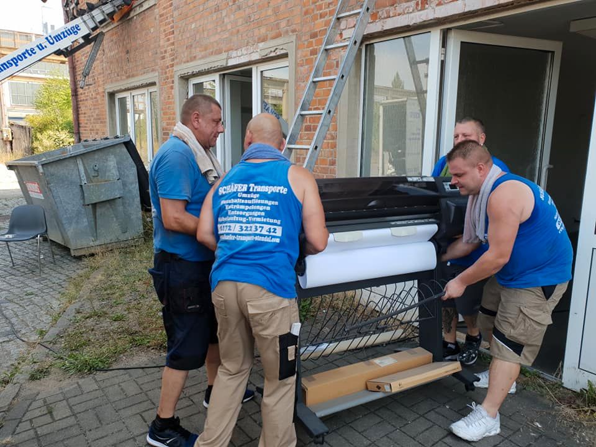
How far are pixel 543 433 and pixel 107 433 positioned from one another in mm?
2611

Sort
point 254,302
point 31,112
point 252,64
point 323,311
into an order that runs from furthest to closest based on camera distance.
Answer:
point 31,112
point 252,64
point 323,311
point 254,302

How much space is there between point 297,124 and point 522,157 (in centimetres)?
230

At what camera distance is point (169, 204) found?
246 centimetres

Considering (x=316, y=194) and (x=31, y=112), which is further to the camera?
(x=31, y=112)

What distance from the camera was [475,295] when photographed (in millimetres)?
3432

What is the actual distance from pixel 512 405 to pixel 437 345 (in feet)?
1.92

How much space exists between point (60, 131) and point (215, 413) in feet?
93.8

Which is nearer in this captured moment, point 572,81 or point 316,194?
point 316,194

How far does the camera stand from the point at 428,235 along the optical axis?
2.87 metres

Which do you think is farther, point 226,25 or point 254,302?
point 226,25

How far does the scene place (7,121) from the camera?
138ft

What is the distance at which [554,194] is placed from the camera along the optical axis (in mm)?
6699

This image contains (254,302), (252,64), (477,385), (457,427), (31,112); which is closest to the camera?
(254,302)

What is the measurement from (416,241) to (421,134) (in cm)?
175

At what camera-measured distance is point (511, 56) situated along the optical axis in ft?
14.3

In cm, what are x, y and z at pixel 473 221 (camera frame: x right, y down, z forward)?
(107, -1, 285)

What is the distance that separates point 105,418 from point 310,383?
135 centimetres

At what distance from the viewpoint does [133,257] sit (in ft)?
22.2

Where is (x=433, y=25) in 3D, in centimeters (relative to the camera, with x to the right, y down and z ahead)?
(112, -165, 390)

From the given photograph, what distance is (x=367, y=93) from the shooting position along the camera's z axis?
4.80 m

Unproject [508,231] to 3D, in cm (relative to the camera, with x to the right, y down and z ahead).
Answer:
(111, 4, 248)

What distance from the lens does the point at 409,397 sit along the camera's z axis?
3.20 meters
